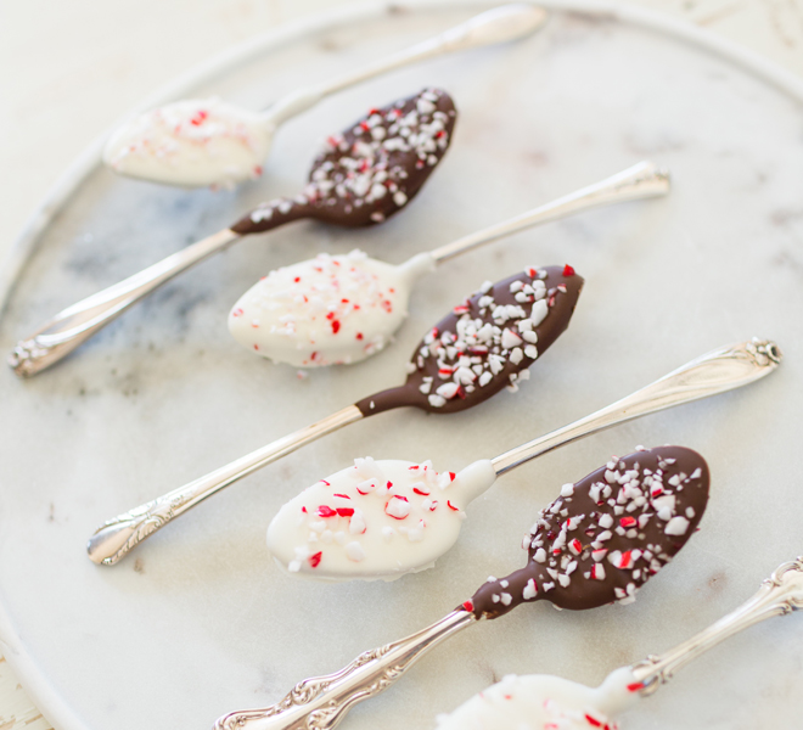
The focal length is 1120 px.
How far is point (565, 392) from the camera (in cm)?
30.3
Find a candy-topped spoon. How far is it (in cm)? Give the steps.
Pixel: (436, 504)
Edges: (275, 559), (779, 354)
Span in pixels = √((779 − 275)² + (559 − 354)²) = 544 px
Actual span ≈ 13.4 cm
Depth = focal length × actual span / span in pixels = 1120 × 13.4 / 544 = 27.6 cm
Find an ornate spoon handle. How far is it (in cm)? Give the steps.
Pixel: (662, 396)
Edges: (494, 464), (776, 347)
Span in pixels = √((776 − 494)² + (464 − 347)²) = 305 px
Actual span ≈ 8.0 cm
Depth = focal length × actual span / span in pixels = 1120 × 8.0 / 305 = 29.4 cm
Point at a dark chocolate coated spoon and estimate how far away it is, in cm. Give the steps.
Pixel: (430, 386)
Edges: (90, 554), (579, 291)
Span in pixels = √((579 − 90)² + (554 − 291)²) = 555 px
Actual span ≈ 14.7 cm
Depth = focal length × actual span / span in pixels = 1120 × 14.7 / 555 = 29.7 cm
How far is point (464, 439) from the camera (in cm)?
29.9
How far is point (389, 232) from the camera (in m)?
0.336
